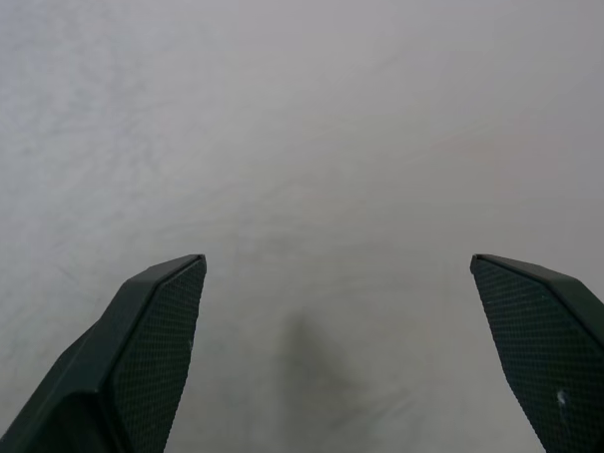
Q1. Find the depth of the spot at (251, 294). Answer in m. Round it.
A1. 0.13m.

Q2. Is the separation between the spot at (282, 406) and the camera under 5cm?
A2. No.

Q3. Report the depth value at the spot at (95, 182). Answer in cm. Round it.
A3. 14cm.

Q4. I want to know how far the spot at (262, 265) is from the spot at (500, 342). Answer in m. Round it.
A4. 0.08m.

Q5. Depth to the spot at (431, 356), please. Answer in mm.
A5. 128mm.

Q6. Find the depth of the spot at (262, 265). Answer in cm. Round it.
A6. 14cm.

